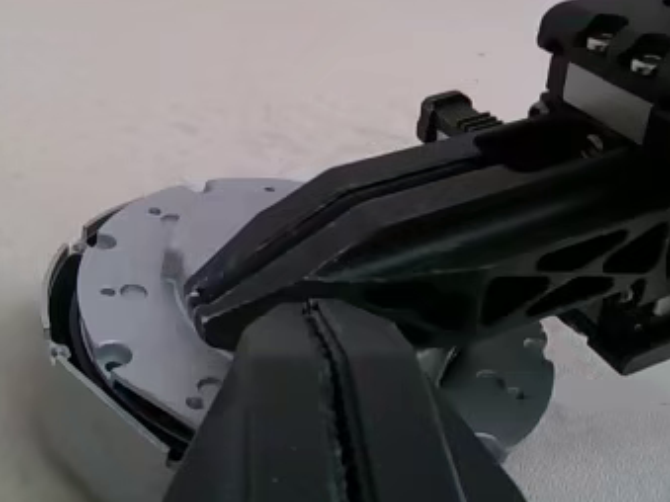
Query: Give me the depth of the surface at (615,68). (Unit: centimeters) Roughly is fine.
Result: 13 centimetres
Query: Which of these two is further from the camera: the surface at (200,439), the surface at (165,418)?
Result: The surface at (165,418)
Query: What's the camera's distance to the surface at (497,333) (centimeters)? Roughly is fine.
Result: 13 centimetres
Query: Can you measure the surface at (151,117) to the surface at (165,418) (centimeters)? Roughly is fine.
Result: 19 centimetres
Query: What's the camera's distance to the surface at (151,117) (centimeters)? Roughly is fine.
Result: 29 centimetres
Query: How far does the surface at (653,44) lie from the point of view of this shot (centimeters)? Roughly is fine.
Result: 13 centimetres
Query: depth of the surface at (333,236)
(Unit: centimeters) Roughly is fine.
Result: 12 centimetres
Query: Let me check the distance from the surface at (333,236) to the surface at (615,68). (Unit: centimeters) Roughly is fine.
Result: 5 centimetres
